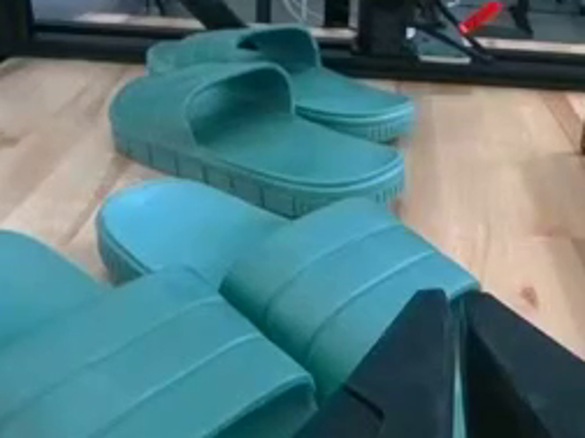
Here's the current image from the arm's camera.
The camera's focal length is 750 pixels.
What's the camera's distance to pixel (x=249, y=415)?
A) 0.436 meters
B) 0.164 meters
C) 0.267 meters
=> C
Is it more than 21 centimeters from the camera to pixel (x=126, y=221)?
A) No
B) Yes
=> B
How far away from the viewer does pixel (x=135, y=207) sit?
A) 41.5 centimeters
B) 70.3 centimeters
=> A
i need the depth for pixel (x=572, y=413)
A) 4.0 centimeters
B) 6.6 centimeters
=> B
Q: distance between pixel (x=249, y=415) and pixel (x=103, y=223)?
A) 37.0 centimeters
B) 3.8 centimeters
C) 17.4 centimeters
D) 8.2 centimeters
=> C
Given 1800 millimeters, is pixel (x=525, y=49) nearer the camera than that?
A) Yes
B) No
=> A
